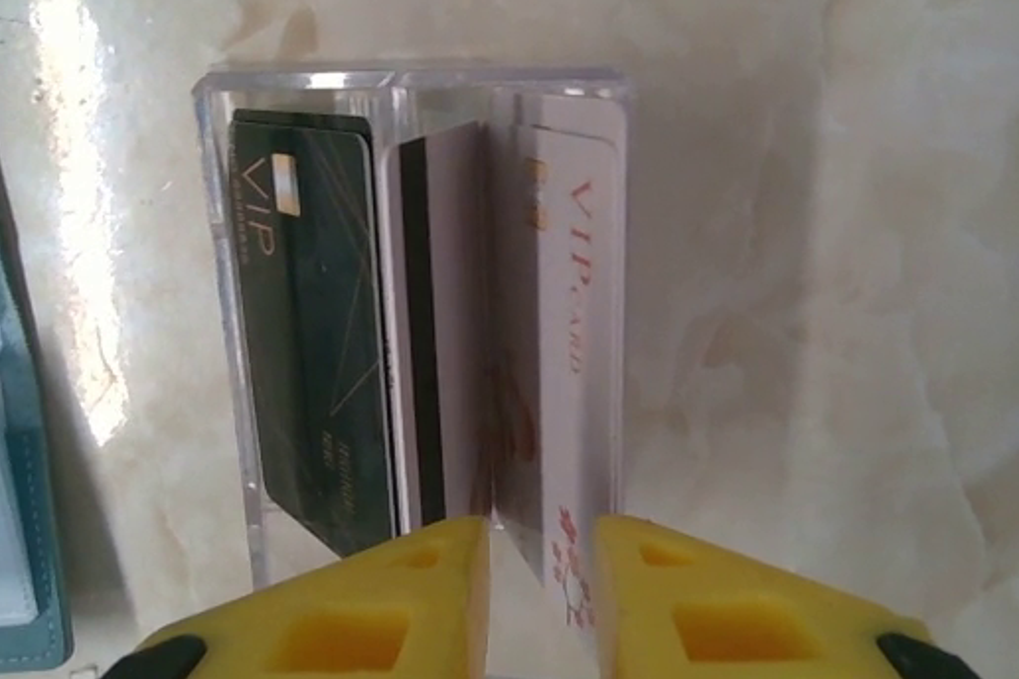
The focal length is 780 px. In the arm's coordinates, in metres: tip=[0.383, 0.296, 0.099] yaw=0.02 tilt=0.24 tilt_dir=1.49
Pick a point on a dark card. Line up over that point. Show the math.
Dark card: at (311, 352)
Going straight down, the gripper lands at: (534, 420)
Offset right in the image ≈ -0.042 m
Offset up in the image ≈ 0.007 m
Image right, in the arm's axes = (cos(yaw), sin(yaw)) = (cos(0.02), sin(0.02)) = (1.000, 0.020)
Image up, in the arm's axes = (-sin(yaw), cos(yaw)) = (-0.020, 1.000)
Move = offset right × image right + offset up × image up = -0.042 × (1.000, 0.020) + 0.007 × (-0.020, 1.000) = (-0.042, 0.006) m
Goal = tip + move = (0.383, 0.296) + (-0.042, 0.006) = (0.341, 0.302) m
Length of the move = √((-0.042)² + 0.006²) = 0.042 m
Lined up already (within 0.02 m)? 0.042 ≥ 0.02, so no
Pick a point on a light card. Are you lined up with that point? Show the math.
Light card: at (567, 293)
Going straight down, the gripper lands at: (534, 420)
Offset right in the image ≈ 0.004 m
Offset up in the image ≈ 0.024 m
Image right, in the arm's axes = (cos(yaw), sin(yaw)) = (cos(0.02), sin(0.02)) = (1.000, 0.020)
Image up, in the arm's axes = (-sin(yaw), cos(yaw)) = (-0.020, 1.000)
Move = offset right × image right + offset up × image up = 0.004 × (1.000, 0.020) + 0.024 × (-0.020, 1.000) = (0.004, 0.024) m
Goal = tip + move = (0.383, 0.296) + (0.004, 0.024) = (0.387, 0.320) m
Length of the move = √(0.004² + 0.024²) = 0.024 m
Lined up (within 0.02 m)? 0.024 ≥ 0.02, so no
